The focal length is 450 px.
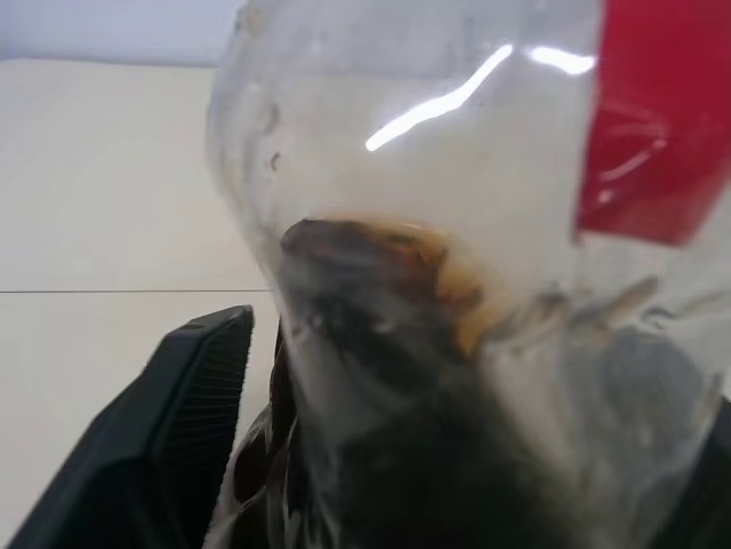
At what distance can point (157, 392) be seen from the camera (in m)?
0.065

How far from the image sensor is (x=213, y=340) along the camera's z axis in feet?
0.255

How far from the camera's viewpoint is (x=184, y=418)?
66 mm
